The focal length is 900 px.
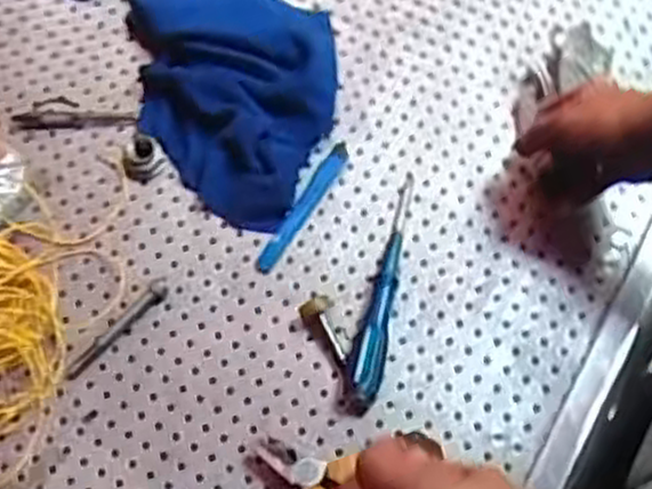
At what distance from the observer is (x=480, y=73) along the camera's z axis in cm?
83.0

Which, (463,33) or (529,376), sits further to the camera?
(463,33)

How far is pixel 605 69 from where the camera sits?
82.4cm

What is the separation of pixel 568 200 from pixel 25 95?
18.87 inches

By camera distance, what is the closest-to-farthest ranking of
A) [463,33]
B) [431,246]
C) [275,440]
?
1. [275,440]
2. [431,246]
3. [463,33]

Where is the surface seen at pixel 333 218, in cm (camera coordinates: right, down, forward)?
(0.7, -2.1, 75.4)

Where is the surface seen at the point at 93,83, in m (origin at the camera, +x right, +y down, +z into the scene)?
(-0.210, -0.145, 0.814)

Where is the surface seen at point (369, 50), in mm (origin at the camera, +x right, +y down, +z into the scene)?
(40, -180, 836)

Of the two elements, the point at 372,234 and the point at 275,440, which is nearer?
the point at 275,440

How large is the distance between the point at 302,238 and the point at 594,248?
24.1 centimetres

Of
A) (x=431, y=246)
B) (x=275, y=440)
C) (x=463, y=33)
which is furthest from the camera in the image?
(x=463, y=33)

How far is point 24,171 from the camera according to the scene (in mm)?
765

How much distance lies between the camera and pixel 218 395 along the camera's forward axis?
691 millimetres

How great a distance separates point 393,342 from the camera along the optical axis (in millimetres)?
701

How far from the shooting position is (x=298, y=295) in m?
0.727

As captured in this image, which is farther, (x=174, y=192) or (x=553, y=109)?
(x=174, y=192)

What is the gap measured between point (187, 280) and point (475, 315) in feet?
0.763

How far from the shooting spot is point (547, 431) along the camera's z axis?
66.4 centimetres

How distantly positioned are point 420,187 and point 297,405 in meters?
0.216

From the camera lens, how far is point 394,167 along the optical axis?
2.556 feet

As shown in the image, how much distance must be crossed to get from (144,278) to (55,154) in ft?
0.476

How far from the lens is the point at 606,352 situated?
68.8 centimetres

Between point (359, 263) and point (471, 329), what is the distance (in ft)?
0.345
